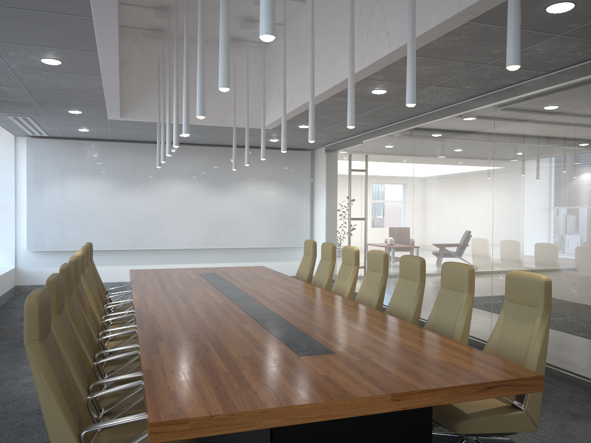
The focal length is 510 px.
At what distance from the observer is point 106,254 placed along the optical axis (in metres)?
11.9

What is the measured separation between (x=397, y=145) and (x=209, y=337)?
6.32 meters

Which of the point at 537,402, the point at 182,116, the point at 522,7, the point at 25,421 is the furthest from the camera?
the point at 182,116

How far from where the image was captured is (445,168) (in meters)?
7.92

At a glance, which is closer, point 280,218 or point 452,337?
point 452,337

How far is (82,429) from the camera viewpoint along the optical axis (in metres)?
2.82

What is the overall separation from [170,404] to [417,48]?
4.02m

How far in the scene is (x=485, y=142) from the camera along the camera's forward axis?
704cm

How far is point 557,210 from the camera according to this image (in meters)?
5.88

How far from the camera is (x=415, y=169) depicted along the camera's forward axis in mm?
8710

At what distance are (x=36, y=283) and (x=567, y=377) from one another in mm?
10546

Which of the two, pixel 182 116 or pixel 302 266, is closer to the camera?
pixel 302 266

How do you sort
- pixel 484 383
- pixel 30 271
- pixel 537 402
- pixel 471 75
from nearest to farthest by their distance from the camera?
pixel 484 383, pixel 537 402, pixel 471 75, pixel 30 271

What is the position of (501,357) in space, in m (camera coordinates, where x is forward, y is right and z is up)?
(4.12, 1.66, -1.09)

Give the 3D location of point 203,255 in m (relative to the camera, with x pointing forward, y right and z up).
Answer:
(12.64, -2.27, -0.83)

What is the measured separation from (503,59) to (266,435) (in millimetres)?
4417

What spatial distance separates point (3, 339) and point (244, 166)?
682 centimetres

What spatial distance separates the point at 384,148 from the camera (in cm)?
977

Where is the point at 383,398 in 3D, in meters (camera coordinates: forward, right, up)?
(2.75, 0.47, -0.95)

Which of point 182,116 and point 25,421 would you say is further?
point 182,116

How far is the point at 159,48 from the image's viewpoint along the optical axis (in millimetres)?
9131

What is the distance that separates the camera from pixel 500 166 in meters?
6.77

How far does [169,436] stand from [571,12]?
428cm
